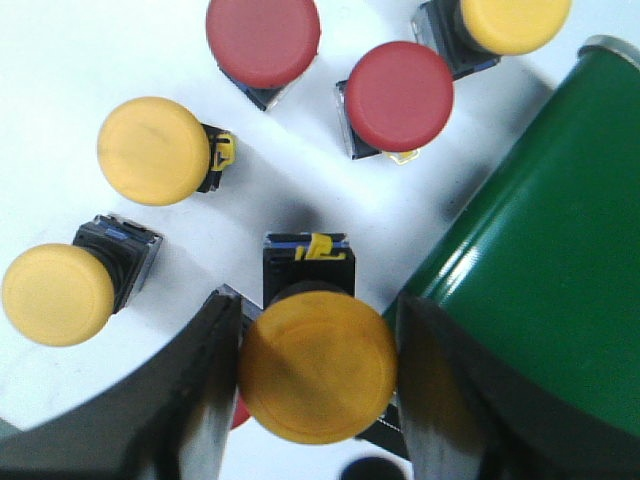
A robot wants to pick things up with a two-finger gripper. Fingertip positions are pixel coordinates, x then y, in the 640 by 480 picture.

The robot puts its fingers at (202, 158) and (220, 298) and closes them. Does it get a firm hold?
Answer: No

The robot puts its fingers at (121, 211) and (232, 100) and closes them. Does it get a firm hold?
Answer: Yes

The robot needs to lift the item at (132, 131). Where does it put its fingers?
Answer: [[166, 76], [178, 224]]

